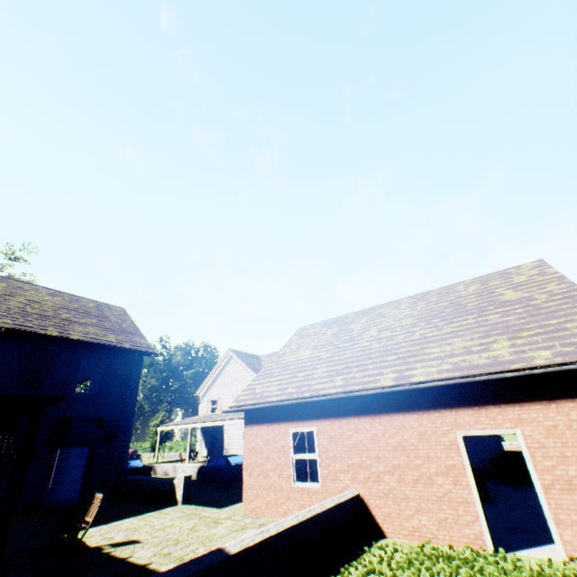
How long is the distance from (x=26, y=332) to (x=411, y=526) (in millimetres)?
15895

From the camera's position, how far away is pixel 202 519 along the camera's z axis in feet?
29.7

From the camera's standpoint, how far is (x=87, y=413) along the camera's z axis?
1383 cm

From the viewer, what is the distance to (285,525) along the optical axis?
535cm

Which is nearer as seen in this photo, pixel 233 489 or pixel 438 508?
pixel 438 508

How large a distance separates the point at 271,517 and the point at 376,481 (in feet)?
12.1

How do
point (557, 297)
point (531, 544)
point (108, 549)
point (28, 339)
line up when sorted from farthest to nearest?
1. point (28, 339)
2. point (557, 297)
3. point (108, 549)
4. point (531, 544)

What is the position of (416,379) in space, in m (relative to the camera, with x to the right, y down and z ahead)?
(3.36, 2.38, 7.59)

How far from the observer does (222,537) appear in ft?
24.2

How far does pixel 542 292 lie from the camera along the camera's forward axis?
8.86m

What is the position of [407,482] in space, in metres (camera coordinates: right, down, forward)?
(2.93, 4.80, 7.13)

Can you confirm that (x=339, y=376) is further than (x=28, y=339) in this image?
No

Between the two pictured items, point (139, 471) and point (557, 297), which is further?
point (139, 471)

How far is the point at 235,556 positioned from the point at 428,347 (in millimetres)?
7082

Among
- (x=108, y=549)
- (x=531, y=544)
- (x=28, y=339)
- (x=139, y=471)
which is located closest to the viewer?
(x=531, y=544)

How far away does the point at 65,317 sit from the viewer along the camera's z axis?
15711 mm

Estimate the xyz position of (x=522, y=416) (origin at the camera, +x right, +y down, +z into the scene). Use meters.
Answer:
(5.09, 2.77, 6.27)

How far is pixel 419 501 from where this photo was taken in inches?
270

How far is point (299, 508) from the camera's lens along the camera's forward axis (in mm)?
8484

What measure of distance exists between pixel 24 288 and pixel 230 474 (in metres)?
16.2

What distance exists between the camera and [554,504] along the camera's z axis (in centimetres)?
560

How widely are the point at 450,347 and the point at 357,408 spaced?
10.5 ft

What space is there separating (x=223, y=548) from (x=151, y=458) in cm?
6474
